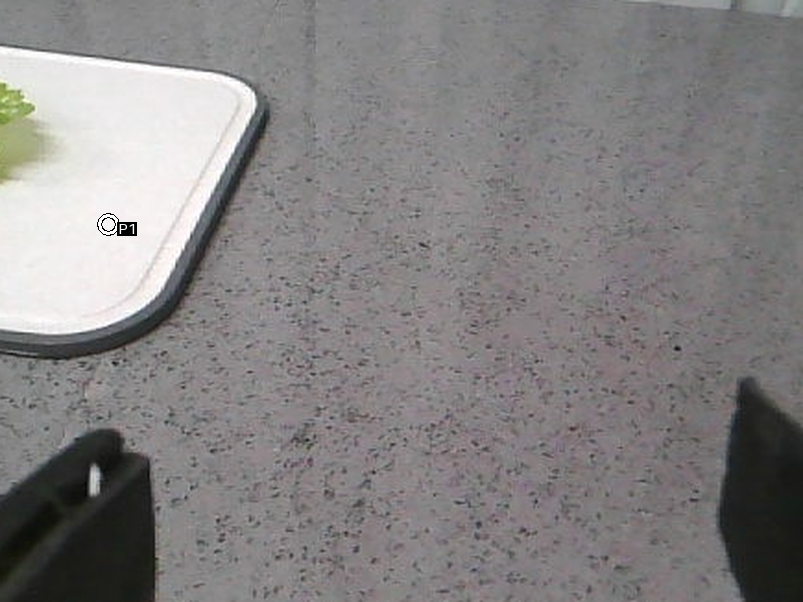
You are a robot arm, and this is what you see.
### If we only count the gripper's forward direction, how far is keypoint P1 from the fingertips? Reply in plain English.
11.7 in along the approach axis.

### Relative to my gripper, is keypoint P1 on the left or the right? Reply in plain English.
Hmm, left.

